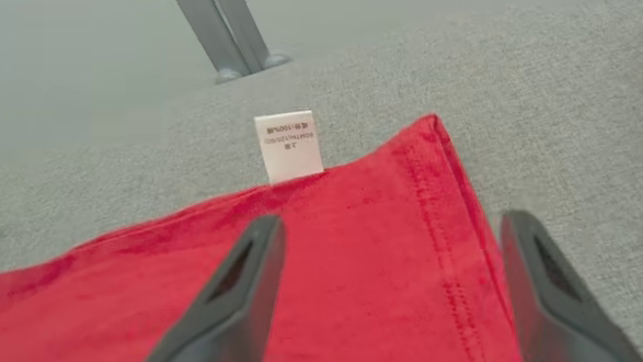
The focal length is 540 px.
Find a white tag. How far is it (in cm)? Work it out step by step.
Pixel: (286, 131)
Edge pixels: (283, 115), (295, 177)
Span in the image = √((295 − 283)² + (177 − 115)²) = 63 px
Actual span ≈ 3.1 cm
Distance = focal length × actual span ÷ span in the image = 540 × 3.1 ÷ 63 = 26.6 cm
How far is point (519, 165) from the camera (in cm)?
24.0
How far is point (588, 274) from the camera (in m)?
0.19
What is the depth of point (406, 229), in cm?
22.6
